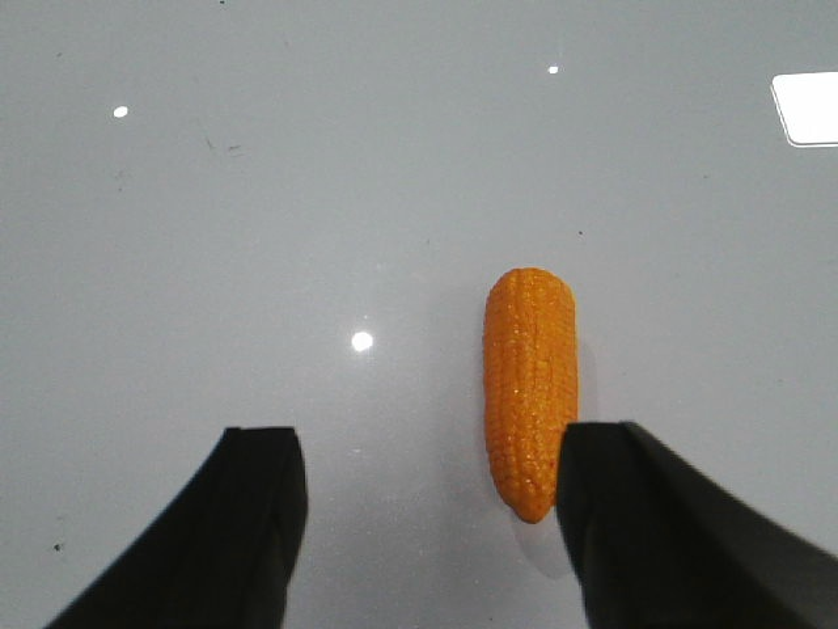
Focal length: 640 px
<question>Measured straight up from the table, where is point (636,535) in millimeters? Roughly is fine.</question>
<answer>~239 millimeters</answer>
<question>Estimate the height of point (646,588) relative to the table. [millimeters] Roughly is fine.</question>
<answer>~244 millimeters</answer>
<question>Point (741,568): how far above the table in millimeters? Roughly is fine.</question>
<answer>~250 millimeters</answer>
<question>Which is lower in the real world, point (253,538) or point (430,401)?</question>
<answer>Point (430,401)</answer>
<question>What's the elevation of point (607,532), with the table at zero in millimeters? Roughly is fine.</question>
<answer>~239 millimeters</answer>
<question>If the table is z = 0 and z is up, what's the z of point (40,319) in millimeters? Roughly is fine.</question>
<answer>~0 millimeters</answer>
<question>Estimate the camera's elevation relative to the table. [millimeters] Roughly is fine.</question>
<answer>~331 millimeters</answer>
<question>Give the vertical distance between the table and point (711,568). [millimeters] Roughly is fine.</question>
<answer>~247 millimeters</answer>
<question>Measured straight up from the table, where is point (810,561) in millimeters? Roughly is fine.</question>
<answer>~249 millimeters</answer>
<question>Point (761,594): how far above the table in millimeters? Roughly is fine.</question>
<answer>~253 millimeters</answer>
